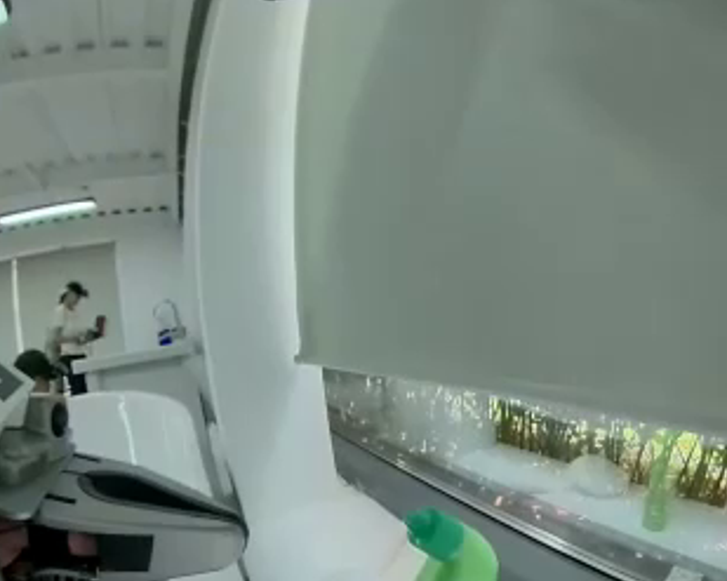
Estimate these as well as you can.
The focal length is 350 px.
From the camera, how far is the bottle at [455, 558]? A rough figure will do.

0.18 metres

distance from camera to the spot at pixel [511, 104]? A rough figure will do.

0.25 metres

What distance is there between the bottle at [455, 558] and the spot at pixel [422, 323]? A rough figure will do.

0.21 metres

Depth to the spot at pixel [438, 504], please. A rough figure will do.

0.51 metres

Calculate the distance from the spot at pixel [217, 546] to the spot at pixel [283, 481]. A rough figure will do.

0.60 metres

Looking at this photo, what's the depth of the spot at pixel [532, 342]? A rough figure will do.

0.21 metres

